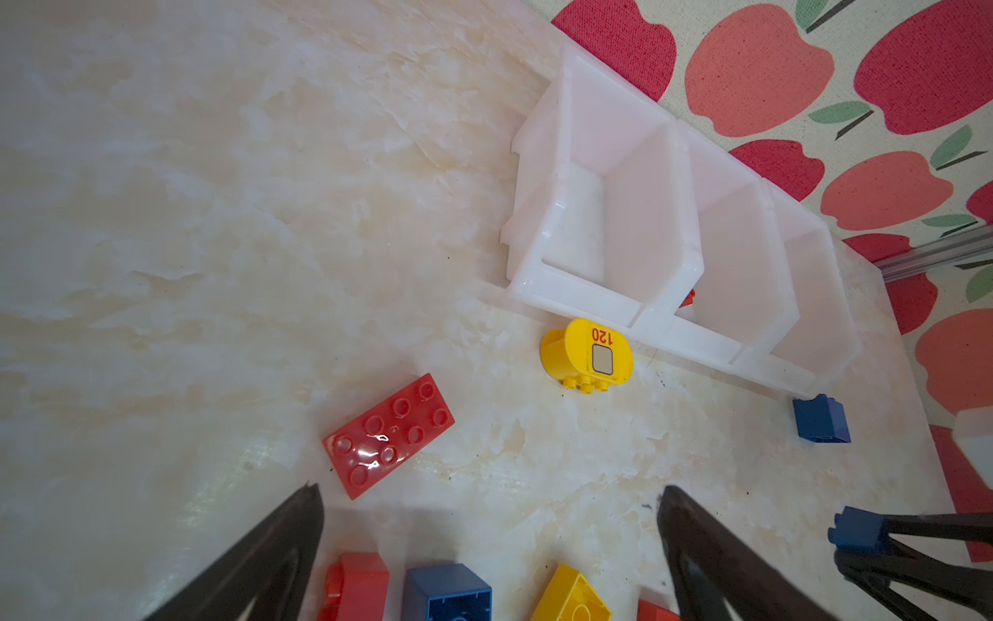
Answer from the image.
Which of the rounded yellow lego at 587,358 and the blue lego at 446,593 is the more distant one from the gripper's fingertips?
[1] the blue lego
[2] the rounded yellow lego
Answer: [2]
The blue cube brick at 856,533 stays still: does the gripper need to go right to line up with it?
[1] No
[2] Yes
Answer: [2]
To put the blue cube brick at 856,533 at the rounded yellow lego at 587,358, which way in the frame must it move? Choose up or down.
[1] down
[2] up
Answer: [2]
